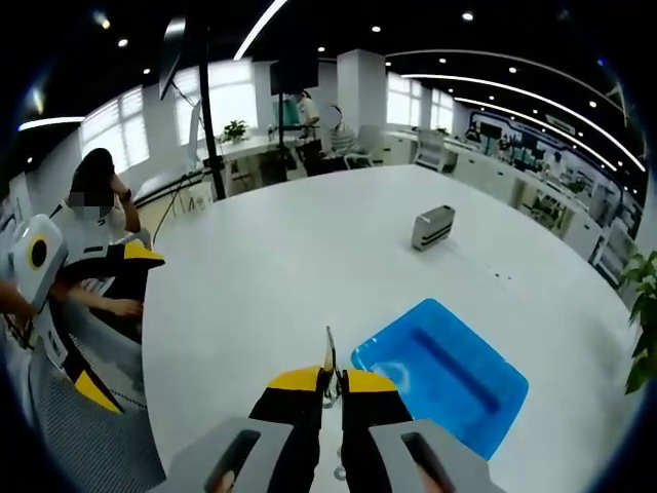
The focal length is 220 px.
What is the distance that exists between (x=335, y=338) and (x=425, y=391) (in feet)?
0.410

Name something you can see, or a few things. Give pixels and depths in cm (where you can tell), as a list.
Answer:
- tweezers (329,354)
- container (441,375): 20.0 cm

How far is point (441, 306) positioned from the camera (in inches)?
8.53

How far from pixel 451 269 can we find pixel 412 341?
179 millimetres

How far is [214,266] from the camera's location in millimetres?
356

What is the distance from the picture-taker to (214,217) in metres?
0.518

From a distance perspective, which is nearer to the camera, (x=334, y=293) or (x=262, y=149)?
(x=334, y=293)

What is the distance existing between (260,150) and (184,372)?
200.3 centimetres

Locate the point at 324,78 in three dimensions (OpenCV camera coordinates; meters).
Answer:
(-0.138, -3.840, 3.343)

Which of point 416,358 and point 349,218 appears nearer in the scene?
point 416,358

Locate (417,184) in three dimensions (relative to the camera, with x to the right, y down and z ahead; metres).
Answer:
(0.318, -0.287, 0.725)

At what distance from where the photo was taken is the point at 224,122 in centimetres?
304.5

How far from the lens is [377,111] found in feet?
13.379

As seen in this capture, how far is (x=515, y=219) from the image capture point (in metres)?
0.551

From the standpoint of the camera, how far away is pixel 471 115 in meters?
4.677

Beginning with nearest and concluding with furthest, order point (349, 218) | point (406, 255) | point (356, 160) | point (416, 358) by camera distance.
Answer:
point (416, 358) → point (406, 255) → point (349, 218) → point (356, 160)

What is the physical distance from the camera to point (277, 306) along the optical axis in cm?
28.8

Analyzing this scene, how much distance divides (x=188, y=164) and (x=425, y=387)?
80.6 cm
